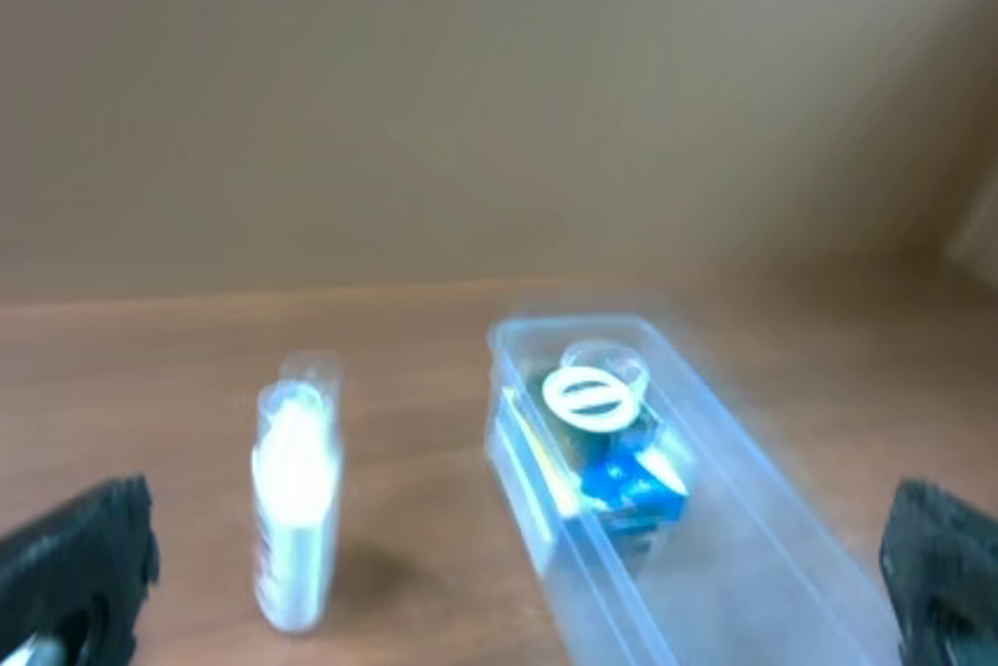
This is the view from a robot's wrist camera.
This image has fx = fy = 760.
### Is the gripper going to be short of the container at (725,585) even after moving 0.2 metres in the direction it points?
yes

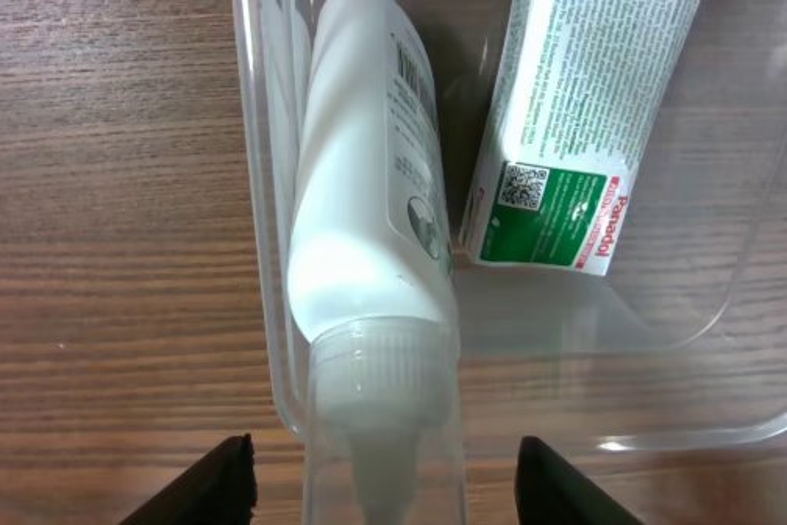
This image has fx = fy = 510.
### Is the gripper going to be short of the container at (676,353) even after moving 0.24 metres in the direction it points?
no

